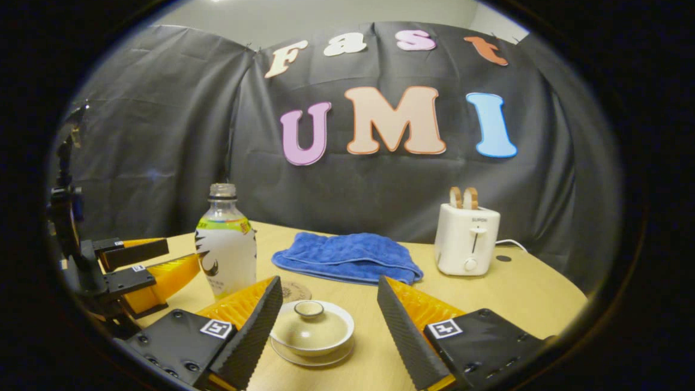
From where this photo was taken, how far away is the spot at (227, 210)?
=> 150 mm.
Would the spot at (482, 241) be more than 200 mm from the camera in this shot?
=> Yes.
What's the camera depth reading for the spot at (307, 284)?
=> 326 mm.
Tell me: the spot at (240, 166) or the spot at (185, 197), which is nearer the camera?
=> The spot at (185, 197).
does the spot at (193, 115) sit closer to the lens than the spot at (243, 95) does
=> Yes.
